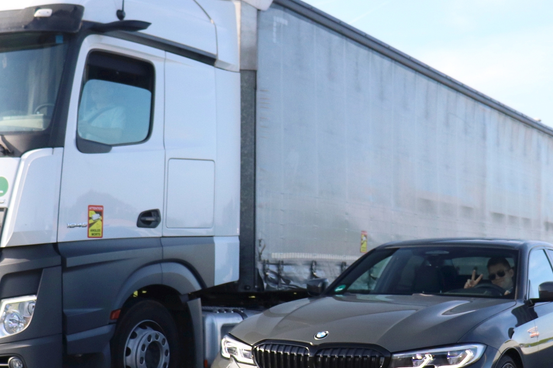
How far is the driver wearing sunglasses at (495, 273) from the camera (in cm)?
646.5
